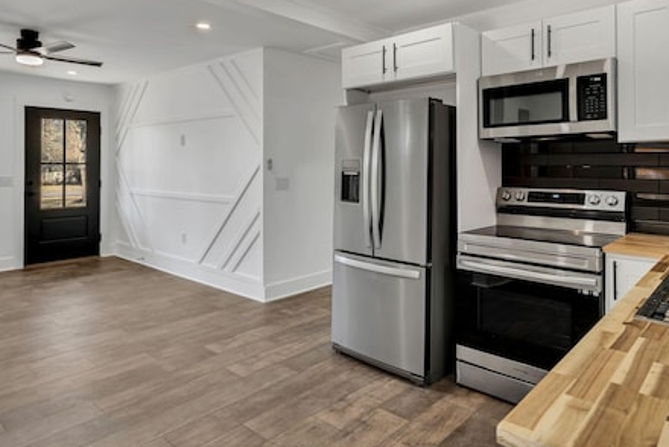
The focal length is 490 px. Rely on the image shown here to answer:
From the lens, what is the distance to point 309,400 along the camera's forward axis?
2.85m

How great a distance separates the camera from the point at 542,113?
2875 millimetres

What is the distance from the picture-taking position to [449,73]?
3019 mm

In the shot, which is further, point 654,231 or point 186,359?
point 186,359

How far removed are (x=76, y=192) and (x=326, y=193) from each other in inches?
155

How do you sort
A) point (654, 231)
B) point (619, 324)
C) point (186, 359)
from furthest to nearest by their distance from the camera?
point (186, 359), point (654, 231), point (619, 324)

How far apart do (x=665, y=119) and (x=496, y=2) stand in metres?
1.59

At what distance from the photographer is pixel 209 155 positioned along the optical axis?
5519 mm

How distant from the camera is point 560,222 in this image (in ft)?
10.1

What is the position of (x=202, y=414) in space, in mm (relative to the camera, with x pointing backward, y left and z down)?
(-2699, 723, 1043)

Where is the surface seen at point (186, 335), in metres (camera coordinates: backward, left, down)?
(-3.93, 1.19, 0.89)

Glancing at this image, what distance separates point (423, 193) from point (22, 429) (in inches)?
99.4

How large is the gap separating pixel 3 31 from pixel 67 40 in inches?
19.8

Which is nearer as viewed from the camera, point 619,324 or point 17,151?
point 619,324

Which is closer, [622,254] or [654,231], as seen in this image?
[622,254]

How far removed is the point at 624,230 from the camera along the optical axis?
2.87 m

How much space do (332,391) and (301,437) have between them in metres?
0.53

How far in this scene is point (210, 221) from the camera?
5.55 metres

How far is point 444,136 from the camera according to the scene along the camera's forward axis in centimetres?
304

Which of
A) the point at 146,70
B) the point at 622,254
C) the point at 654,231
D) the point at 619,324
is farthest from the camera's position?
the point at 146,70

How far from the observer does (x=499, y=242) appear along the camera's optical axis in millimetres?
2762

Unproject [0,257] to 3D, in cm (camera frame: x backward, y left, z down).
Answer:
(-629, 432, 44)

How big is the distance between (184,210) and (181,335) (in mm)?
2353
